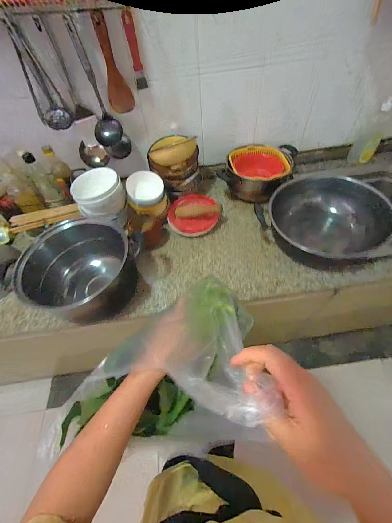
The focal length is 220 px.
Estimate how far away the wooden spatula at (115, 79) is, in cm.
62.3
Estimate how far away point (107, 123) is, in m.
0.62
